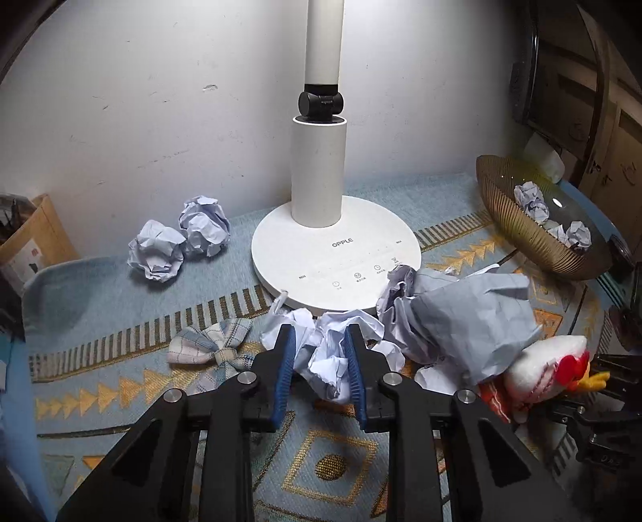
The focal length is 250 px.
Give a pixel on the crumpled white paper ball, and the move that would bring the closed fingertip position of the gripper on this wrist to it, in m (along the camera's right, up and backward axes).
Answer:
[327, 353], offset (0.005, -0.008, 0.014)

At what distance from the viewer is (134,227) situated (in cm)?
21.2

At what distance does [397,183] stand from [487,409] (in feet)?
1.087

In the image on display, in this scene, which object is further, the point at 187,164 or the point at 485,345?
the point at 187,164

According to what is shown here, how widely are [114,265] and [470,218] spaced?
450mm

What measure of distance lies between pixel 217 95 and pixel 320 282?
0.641 feet

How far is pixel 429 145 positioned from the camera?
315 mm

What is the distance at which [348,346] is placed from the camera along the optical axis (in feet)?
0.355

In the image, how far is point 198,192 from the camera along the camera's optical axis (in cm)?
22.9

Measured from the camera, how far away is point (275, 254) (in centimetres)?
20.6

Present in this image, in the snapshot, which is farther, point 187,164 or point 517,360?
point 187,164

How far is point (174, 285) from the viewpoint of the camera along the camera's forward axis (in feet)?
0.656

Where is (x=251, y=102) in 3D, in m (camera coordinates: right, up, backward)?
(-0.064, 0.159, -0.192)

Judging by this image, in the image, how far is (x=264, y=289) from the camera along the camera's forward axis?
7.97 inches

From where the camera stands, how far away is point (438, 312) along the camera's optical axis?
11.9 cm

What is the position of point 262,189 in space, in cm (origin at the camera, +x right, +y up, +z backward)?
(-6.2, 8.7, -26.1)

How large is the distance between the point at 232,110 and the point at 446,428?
0.887ft

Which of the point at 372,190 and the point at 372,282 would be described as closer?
the point at 372,282
